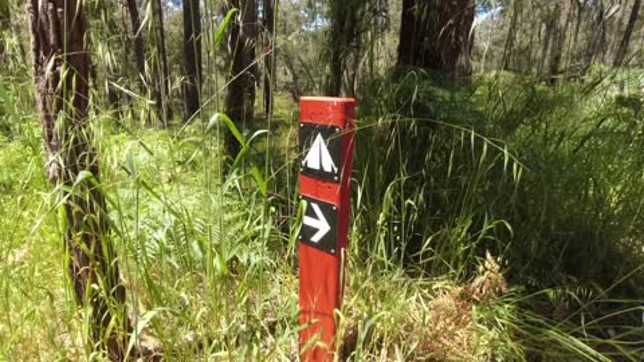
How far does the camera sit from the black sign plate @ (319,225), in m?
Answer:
Estimated at 1.065 m.
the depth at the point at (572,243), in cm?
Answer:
The point at (572,243) sits about 147.9 cm away.
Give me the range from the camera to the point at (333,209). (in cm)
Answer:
Roughly 103.4 cm.
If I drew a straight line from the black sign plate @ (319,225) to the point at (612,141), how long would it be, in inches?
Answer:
roughly 37.2 in
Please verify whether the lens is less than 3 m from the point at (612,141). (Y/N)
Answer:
Y.
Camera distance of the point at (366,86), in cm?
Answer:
Its depth is about 154.1 cm.
